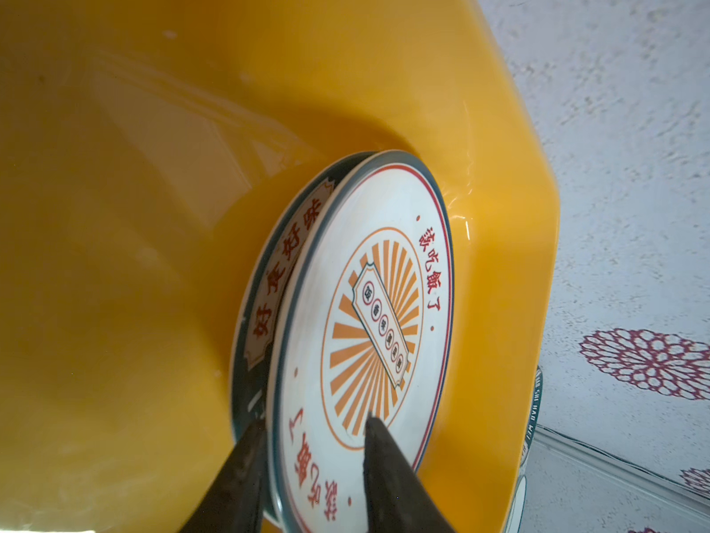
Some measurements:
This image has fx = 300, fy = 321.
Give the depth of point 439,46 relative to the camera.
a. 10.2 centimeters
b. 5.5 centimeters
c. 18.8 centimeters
a. 10.2 centimeters
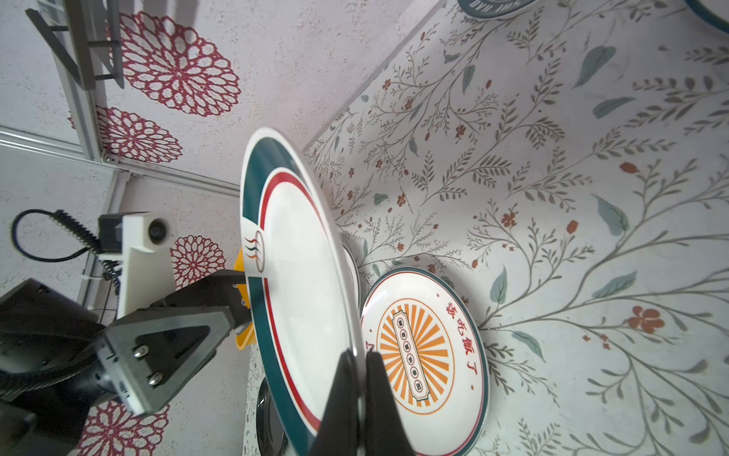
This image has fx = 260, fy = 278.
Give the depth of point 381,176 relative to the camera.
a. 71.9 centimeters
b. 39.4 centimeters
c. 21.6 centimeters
b. 39.4 centimeters
